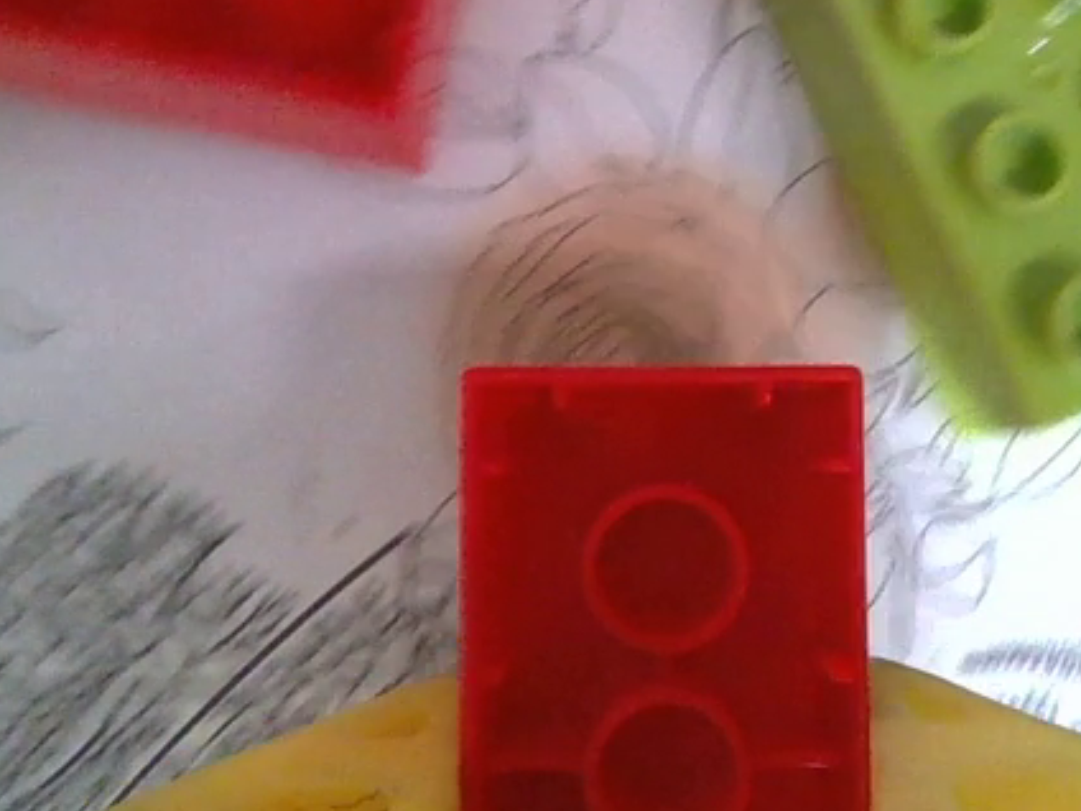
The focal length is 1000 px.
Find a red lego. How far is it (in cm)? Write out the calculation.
Location: (661, 715)
Edge pixels: (457, 668), (868, 668)
Span in pixels = 868 - 457 = 411 px
Real span ≈ 3.1 cm
Depth = focal length · real span / span in pixels = 1000 · 3.1 / 411 = 7.5 cm
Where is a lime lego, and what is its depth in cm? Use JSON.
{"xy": [1018, 90], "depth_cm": 9.3}
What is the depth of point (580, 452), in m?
0.076
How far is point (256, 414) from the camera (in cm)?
10.2
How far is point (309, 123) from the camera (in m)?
0.091
